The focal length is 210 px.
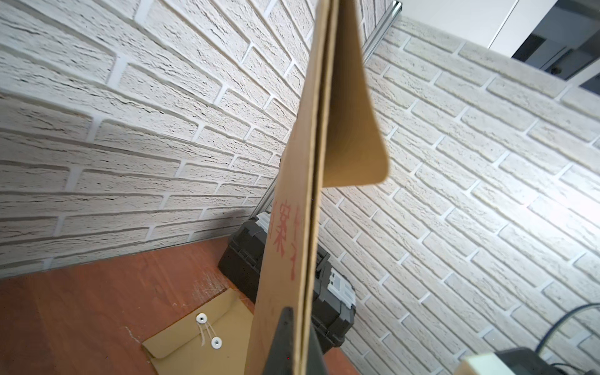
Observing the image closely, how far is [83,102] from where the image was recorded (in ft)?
0.986

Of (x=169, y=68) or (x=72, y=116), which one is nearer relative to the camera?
(x=72, y=116)

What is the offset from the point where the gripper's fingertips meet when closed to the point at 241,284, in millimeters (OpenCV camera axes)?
(-160, 202, 529)

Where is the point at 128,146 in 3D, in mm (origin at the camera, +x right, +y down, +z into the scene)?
(-301, -79, 381)

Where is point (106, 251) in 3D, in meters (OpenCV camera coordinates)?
(-0.424, 0.122, 0.473)

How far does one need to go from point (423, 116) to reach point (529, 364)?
644 mm

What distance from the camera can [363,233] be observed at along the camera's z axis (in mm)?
745

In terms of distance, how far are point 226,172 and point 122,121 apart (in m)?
0.289

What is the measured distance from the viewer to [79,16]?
251 millimetres

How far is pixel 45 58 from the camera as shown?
252mm

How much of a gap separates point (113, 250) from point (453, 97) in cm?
98.5

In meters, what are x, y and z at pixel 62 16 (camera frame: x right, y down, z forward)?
(-0.267, -0.191, 0.242)

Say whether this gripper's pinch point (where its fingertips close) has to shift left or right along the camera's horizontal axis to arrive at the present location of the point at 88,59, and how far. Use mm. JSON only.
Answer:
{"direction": "left", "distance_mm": 273}

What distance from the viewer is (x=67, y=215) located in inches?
14.72

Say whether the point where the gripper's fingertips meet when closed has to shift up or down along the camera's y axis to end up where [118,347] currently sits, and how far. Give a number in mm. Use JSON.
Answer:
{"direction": "down", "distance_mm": 201}

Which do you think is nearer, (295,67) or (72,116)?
(72,116)

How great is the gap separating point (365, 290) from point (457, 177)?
45.1 centimetres

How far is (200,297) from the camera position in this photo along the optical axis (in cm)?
53.5

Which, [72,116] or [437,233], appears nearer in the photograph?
[72,116]

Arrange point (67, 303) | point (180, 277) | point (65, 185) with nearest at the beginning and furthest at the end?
point (65, 185) → point (67, 303) → point (180, 277)

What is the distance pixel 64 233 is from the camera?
38.9cm

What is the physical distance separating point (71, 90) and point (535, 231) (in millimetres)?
997

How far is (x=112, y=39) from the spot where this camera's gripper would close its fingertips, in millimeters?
394

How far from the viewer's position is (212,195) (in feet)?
2.097

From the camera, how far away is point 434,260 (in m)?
0.654

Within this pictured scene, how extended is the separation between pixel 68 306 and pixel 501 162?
1029 millimetres

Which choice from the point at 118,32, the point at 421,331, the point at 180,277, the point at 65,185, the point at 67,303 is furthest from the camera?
the point at 421,331
